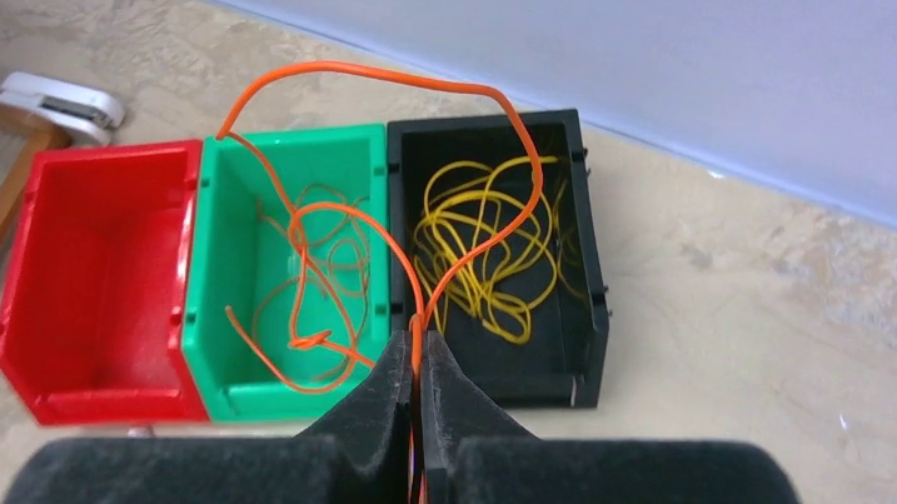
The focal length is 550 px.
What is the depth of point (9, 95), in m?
0.45
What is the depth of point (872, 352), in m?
0.35
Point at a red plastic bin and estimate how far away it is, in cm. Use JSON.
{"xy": [85, 344], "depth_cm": 38.8}
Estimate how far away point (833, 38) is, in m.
0.28
